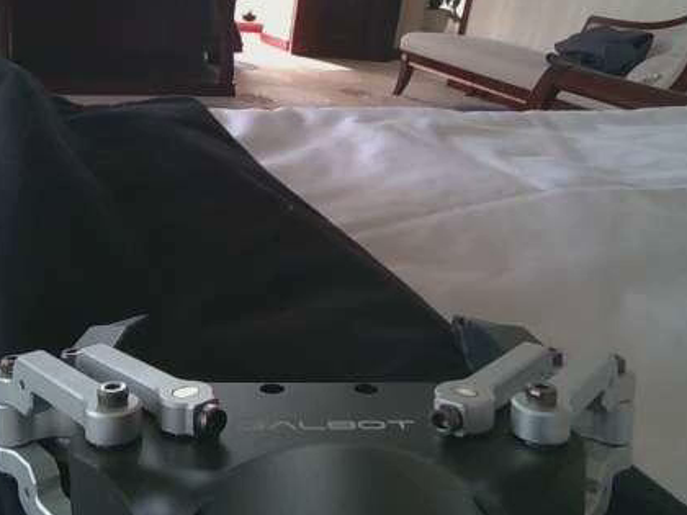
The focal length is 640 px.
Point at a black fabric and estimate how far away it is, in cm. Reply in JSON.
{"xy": [604, 49], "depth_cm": 296.1}
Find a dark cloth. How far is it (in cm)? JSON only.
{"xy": [95, 216], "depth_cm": 26.1}
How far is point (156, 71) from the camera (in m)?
3.296
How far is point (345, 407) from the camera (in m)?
0.126
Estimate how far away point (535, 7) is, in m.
3.942
